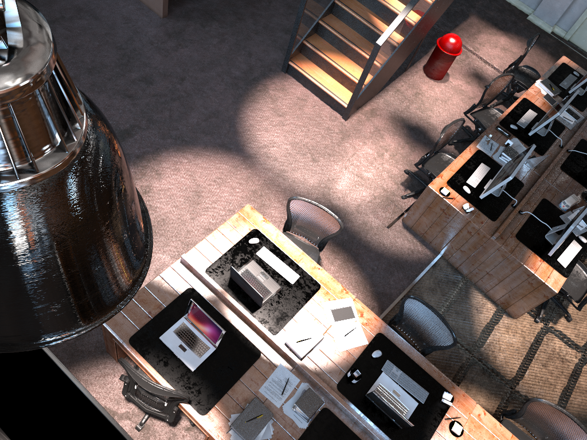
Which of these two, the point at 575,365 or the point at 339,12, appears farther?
the point at 339,12

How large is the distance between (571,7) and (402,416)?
877cm

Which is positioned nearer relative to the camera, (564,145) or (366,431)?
(366,431)

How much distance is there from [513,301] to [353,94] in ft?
10.5

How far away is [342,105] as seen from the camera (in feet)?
22.7

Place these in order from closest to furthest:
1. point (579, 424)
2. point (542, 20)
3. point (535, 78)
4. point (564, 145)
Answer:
point (579, 424)
point (564, 145)
point (535, 78)
point (542, 20)

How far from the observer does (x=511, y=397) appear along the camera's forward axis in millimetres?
5351

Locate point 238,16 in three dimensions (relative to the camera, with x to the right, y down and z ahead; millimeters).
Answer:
(-827, -3077, 7677)

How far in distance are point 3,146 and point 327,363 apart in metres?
3.93

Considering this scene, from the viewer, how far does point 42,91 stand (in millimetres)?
631

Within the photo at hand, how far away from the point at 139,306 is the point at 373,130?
13.8ft

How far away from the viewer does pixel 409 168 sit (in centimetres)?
680

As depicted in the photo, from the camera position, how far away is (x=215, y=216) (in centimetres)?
567

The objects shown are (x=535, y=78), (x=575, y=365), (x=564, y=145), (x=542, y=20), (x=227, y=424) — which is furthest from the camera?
(x=542, y=20)

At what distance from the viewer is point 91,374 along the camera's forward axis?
448 centimetres

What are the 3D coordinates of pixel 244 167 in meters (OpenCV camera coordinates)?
(-0.59, -0.64, 6.14)

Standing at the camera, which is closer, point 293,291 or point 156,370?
point 156,370

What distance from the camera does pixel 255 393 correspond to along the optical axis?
4.00 meters

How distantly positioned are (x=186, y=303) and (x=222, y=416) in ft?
3.15

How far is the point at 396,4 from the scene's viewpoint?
6.82m

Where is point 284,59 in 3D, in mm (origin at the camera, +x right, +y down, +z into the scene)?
(-137, -2327, 7383)

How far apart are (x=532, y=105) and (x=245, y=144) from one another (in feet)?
13.1

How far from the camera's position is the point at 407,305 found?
4596 millimetres
